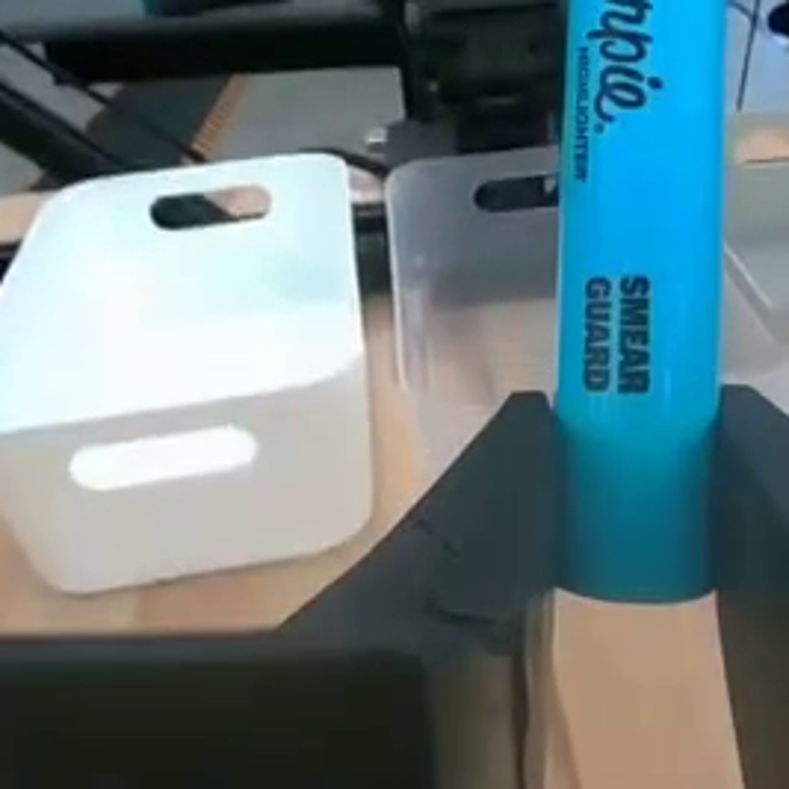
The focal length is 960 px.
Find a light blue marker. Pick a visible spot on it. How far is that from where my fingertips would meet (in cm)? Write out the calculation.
Where the fingertips would meet: at (620, 436), depth ≈ 10.9 cm
Light blue marker: at (639, 152), depth ≈ 10.2 cm
Forward = object depth − fingertip depth = 10.2 − 10.9 = -0.7 cm
Right of the fingertips ≈ 0.1 cm
Down from the fingertips ≈ -3.1 cm
Distance = √(forward² + right² + down²) = √((-0.7)² + 0.1² + (-3.1)²) = 3.2 cm
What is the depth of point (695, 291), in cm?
10.1
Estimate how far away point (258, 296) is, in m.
0.480
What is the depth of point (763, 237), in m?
0.510
